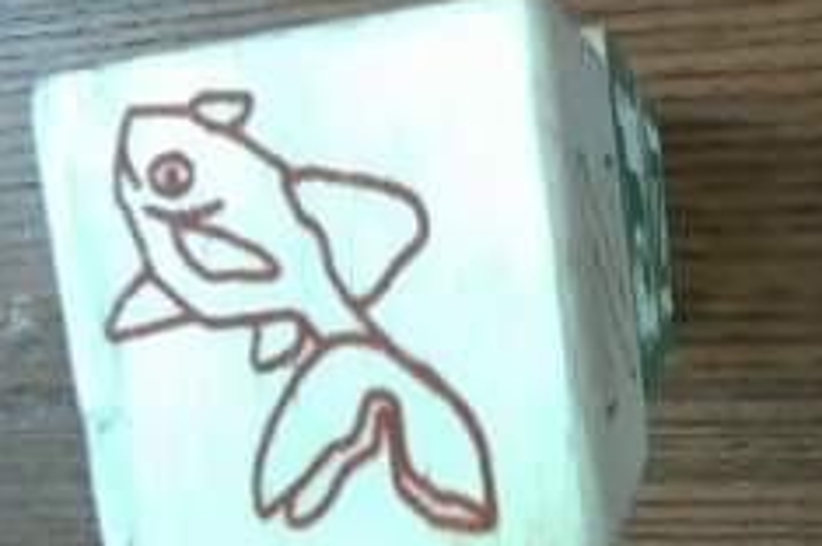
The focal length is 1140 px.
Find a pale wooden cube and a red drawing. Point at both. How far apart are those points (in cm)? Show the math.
Pale wooden cube: pixel (358, 229), depth ≈ 6.2 cm
Red drawing: pixel (225, 208), depth ≈ 6.3 cm
Offset in the image plane ≈ 0.8 cm
Depth offset = 6.3 - 6.2 = 0.1 cm
Distance = √(offset in the image plane² + depth offset²) = √(0.8² + 0.1²) = 0.8 cm
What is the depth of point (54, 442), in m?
0.168
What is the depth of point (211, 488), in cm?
6.5
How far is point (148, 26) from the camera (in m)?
0.157
